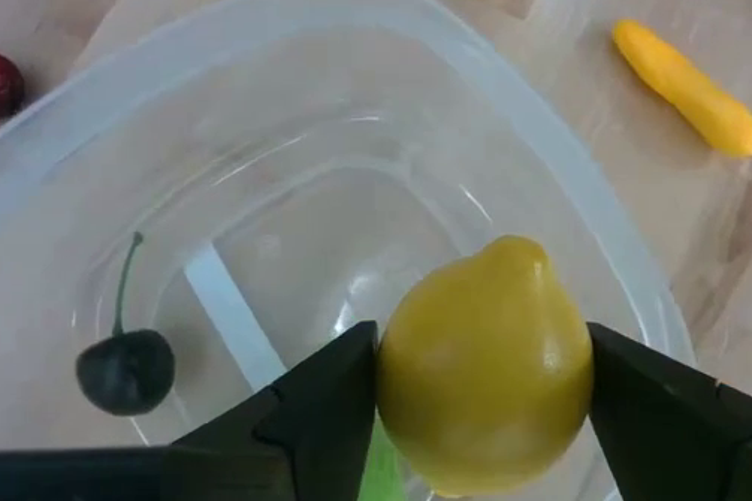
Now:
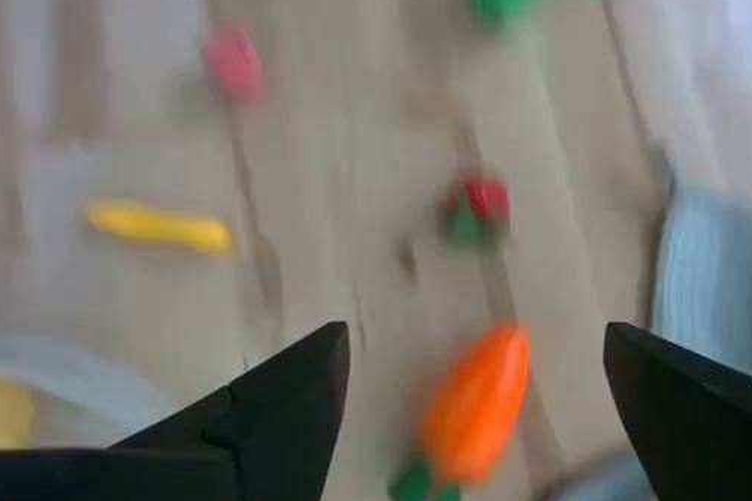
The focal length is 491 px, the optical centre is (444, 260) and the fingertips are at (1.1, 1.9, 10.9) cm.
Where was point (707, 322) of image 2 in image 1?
out of view
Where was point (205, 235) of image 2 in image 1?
[737, 128]
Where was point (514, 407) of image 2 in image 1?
out of view
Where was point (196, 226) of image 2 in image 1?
[731, 109]
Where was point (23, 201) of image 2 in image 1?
out of view
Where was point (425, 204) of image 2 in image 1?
out of view
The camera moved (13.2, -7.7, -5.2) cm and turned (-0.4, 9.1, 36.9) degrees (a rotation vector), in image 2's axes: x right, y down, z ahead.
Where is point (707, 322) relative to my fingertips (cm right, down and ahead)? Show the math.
Match in image 1: out of view, so can't triangulate
Depth by eye ≈ 25.1 cm
Right of the camera ≈ 13.6 cm
Down from the camera ≈ 3.2 cm
From the fingertips = (right, down, depth) − fingertips = (13.6, 3.2, 25.1) − (1.1, 1.9, 10.9) = (12.5, 1.3, 14.2) cm
Is that point where the fingertips would close? no
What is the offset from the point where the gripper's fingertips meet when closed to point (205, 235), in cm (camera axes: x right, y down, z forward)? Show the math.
Match in image 1: (737, 128)
Lens distortion: small
Without the rotation = (737, 128) rotated by (0.4, -9.1, -36.9) degrees = (518, 15)
Disparity in x = 518 − 205 = 313 px
Pixels from centre = 518 − 444 = 74 px
Depth = (focal length × move right − pixels from centre × move ahead) ÷ disparity = (491 × 13.2 − 74 × (-5.2)) ÷ 313 = (6481.2 − (-384.8)) ÷ 313 = 6866 ÷ 313 = 21.9 cm
Right of the camera = (x − centre x) × depth ÷ focal length = (205 − 444) × 21.9 ÷ 491 = -10.7 cm
Down from the camera = (y − centre y) × depth ÷ focal length = (235 − 260) × 21.9 ÷ 491 = -1.1 cm
From the fingertips = (right, down, depth) − fingertips = (-10.7, -1.1, 21.9) − (1.1, 1.9, 10.9) = (-11.8, -3.0, 11.0) cm
Is that point where the fingertips would close? no
